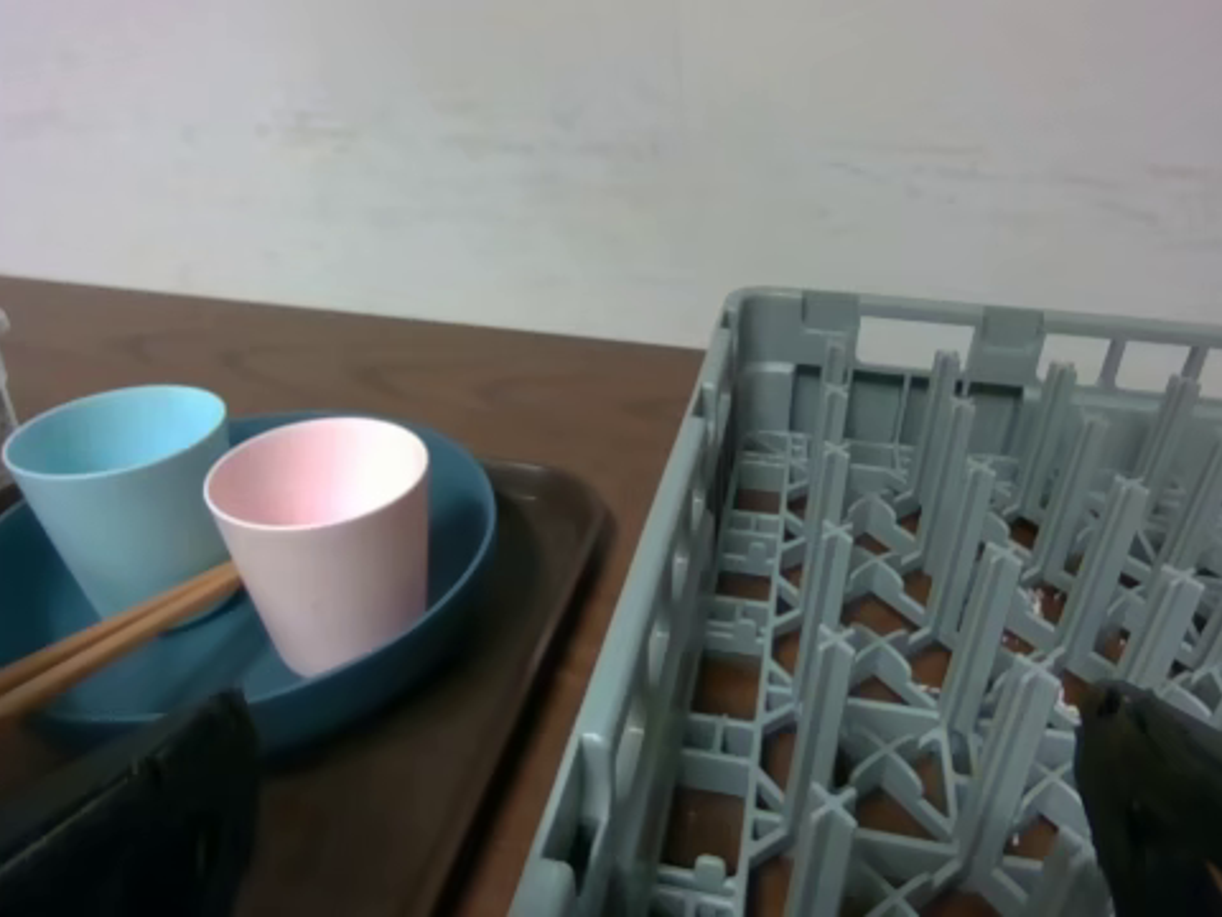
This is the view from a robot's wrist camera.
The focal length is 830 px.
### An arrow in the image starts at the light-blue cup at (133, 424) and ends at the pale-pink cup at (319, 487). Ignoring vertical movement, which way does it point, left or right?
right

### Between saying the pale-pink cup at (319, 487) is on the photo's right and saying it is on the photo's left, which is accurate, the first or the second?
the second

